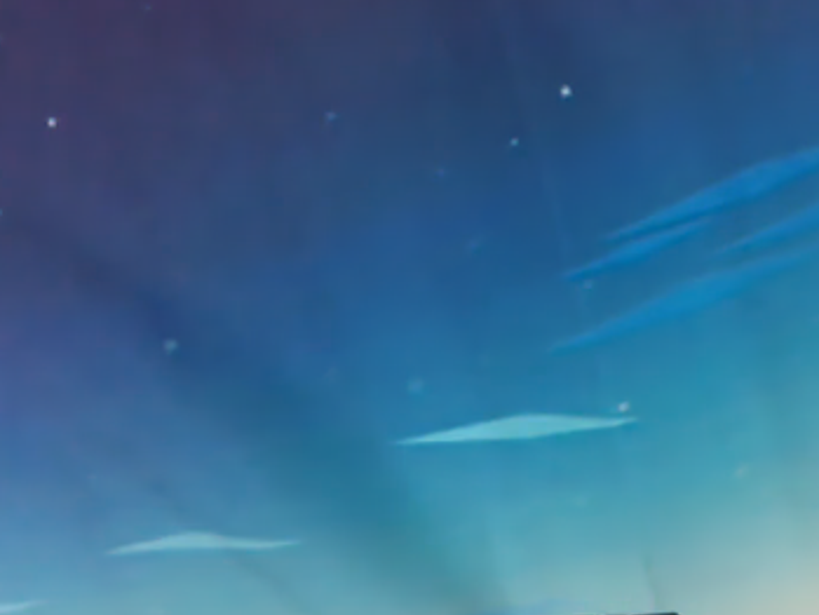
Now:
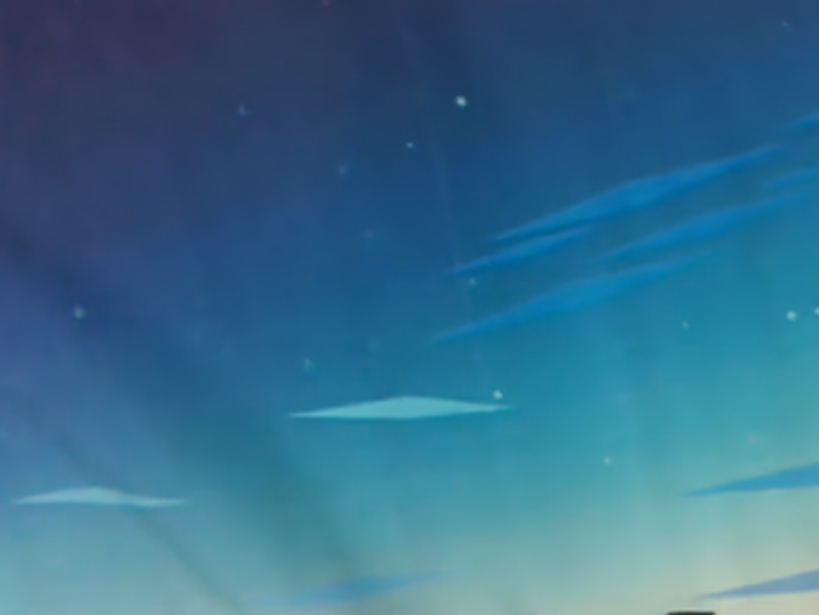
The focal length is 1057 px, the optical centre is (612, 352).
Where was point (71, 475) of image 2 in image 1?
[164, 519]
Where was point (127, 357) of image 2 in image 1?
[217, 390]
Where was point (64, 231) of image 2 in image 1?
[142, 257]
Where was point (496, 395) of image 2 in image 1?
[620, 408]
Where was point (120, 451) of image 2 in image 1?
[215, 491]
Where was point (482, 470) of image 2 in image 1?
[602, 489]
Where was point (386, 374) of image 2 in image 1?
[494, 392]
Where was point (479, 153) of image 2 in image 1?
[584, 146]
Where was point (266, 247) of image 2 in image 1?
[359, 262]
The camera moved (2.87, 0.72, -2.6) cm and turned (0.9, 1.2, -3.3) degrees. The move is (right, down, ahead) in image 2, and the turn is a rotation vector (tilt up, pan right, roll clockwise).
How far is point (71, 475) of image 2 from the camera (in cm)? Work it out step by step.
In image 1: (164, 519)
Lens distortion: small
Corrected for the turn = (164, 519) rotated by (-0.9, -1.2, 3.3) degrees = (127, 511)
Shift in x = 127 - 71 = 56 px
Pixels from centre = 127 - 612 = -485 px
Depth = (focal length * move right - pixels from centre * move ahead) / shift = (1057 * 2.87 - (-485) * (-2.6)) / 56 = (3033.59 - 1261) / 56 = 1772.59 / 56 = 31.7 cm
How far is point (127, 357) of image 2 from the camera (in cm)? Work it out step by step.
In image 1: (217, 390)
Lens distortion: small
Corrected for the turn = (217, 390) rotated by (-0.9, -1.2, 3.3) degrees = (189, 383)
Shift in x = 189 - 127 = 62 px
Pixels from centre = 189 - 612 = -423 px
Depth = (focal length * move right - pixels from centre * move ahead) / shift = (1057 * 2.87 - (-423) * (-2.6)) / 62 = (3033.59 - 1099.8) / 62 = 1933.79 / 62 = 31.2 cm
